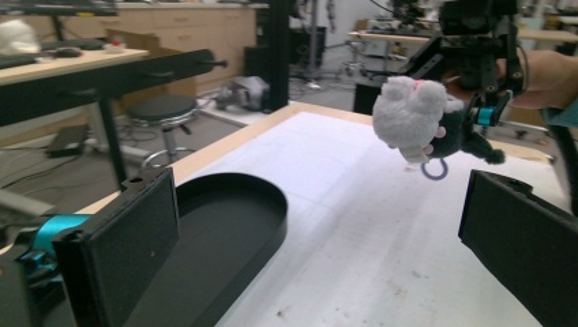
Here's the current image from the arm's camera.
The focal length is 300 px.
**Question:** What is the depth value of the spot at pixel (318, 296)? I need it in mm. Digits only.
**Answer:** 279

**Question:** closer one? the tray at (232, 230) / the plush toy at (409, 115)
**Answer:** plush toy

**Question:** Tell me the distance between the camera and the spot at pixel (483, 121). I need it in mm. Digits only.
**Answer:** 244

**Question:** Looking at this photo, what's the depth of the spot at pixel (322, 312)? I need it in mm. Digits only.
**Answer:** 265

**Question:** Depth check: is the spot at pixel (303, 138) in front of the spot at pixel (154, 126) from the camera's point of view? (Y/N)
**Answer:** Y

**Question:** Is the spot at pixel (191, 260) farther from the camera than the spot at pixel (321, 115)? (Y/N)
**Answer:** N

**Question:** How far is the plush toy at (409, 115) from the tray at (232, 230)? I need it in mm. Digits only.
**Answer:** 240

